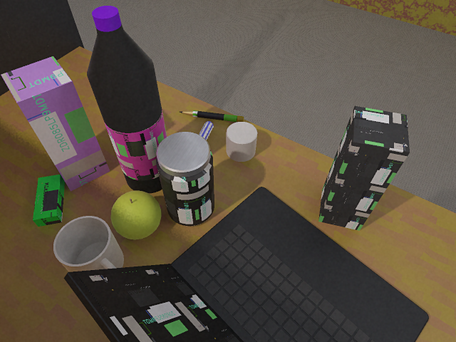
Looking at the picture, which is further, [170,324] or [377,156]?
[377,156]

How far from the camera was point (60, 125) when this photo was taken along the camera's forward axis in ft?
1.72

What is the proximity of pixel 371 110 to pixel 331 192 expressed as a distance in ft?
0.43

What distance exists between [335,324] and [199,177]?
0.28 m

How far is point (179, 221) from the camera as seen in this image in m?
0.57

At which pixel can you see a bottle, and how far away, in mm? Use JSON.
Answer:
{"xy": [127, 100], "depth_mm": 455}

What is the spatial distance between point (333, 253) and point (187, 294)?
0.763 feet

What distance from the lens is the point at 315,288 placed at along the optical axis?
51.0 cm

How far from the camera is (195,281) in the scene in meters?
0.52

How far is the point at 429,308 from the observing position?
506mm

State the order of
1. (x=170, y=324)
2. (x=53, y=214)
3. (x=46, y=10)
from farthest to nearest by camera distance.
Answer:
(x=46, y=10) → (x=53, y=214) → (x=170, y=324)

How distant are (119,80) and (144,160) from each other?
152mm

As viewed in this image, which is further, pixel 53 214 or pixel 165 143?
pixel 53 214

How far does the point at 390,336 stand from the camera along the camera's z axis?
0.47 m

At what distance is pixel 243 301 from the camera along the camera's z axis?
497 millimetres

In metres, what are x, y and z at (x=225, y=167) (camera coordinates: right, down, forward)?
(-0.005, -0.007, 0.663)

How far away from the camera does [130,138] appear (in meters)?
0.51

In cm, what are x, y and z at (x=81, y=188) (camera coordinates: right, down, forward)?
(-26.4, 3.2, 63.0)
